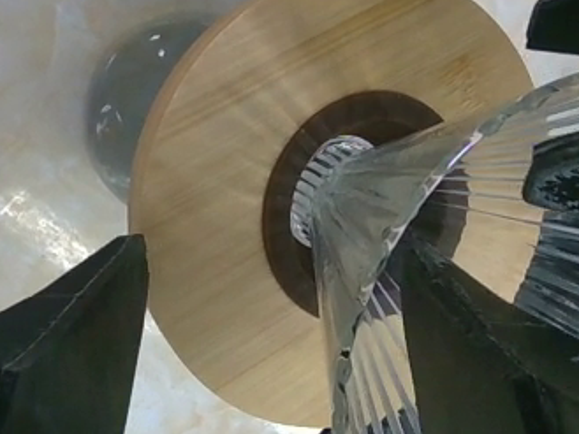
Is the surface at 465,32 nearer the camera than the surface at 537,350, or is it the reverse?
surface at 537,350
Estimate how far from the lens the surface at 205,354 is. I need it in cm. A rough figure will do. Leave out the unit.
17
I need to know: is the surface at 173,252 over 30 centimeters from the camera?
No.
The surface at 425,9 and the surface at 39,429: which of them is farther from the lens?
surface at 425,9
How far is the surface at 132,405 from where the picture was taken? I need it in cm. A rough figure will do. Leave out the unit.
32
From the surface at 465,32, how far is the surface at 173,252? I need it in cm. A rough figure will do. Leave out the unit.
9
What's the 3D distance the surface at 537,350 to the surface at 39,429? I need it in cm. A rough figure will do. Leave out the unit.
6
